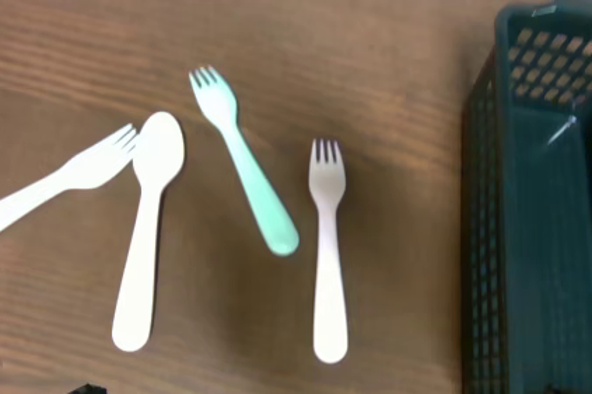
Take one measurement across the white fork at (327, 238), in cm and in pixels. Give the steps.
Actual size: about 15.9 cm
Edges: (326, 141), (330, 362)
Size in the image = sqrt((330 - 326)^2 + (362 - 141)^2) = 221 px
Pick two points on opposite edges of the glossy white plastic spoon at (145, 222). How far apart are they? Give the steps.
Actual size: about 16.6 cm
Edges: (121, 349), (167, 113)
Size in the image = sqrt((167 - 121)^2 + (349 - 113)^2) = 240 px
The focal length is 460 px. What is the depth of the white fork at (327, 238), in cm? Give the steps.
Depth = focal length * actual size / size in the image = 460 * 15.9 / 221 = 33.1 cm
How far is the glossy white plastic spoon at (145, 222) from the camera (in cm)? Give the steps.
Depth = focal length * actual size / size in the image = 460 * 16.6 / 240 = 31.8 cm
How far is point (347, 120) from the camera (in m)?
0.346
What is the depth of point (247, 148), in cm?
32.6
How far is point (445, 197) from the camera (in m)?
0.337
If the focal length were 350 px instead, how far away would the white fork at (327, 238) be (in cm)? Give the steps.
Depth = focal length * actual size / size in the image = 350 * 15.9 / 221 = 25.2 cm
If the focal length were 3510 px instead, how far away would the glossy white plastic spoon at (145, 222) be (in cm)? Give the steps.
Depth = focal length * actual size / size in the image = 3510 * 16.6 / 240 = 242.8 cm
